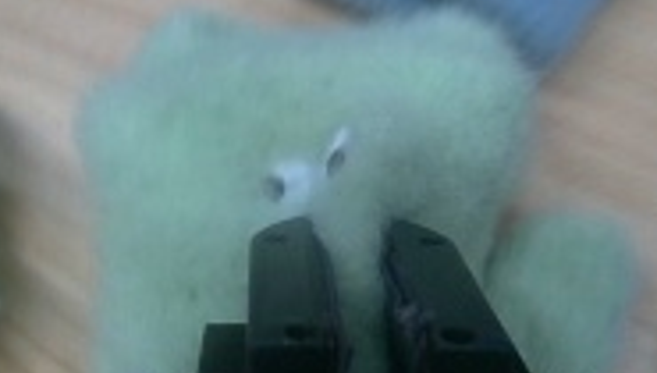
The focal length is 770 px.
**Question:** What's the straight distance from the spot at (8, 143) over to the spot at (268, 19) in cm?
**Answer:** 5.6 centimetres

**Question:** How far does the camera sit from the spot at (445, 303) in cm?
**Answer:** 8.0 centimetres

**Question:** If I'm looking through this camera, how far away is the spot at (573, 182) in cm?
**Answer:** 13.6 centimetres

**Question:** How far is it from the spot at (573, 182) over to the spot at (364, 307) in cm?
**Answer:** 6.1 centimetres

